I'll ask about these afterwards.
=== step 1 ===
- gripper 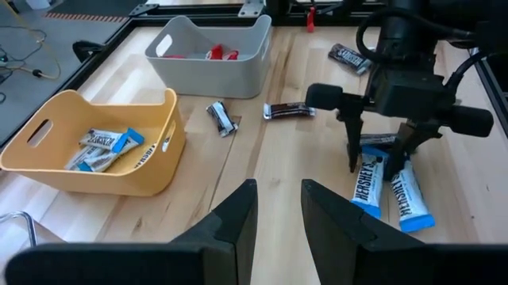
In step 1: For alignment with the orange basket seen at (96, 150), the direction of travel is left.
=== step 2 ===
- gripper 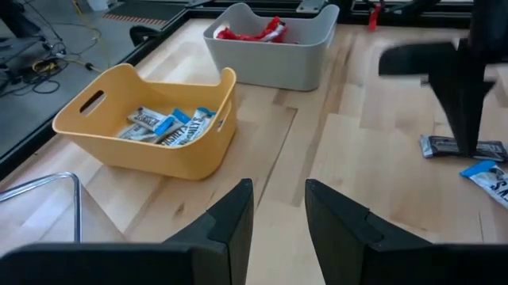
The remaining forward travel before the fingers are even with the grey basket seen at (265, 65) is 12 inches.
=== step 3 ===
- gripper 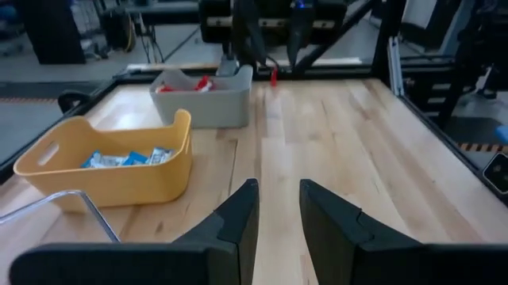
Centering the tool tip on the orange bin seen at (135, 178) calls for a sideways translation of 6 inches to the left.
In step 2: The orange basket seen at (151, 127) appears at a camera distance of 14 inches.
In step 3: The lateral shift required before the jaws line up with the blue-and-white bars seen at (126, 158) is 8 inches to the left.
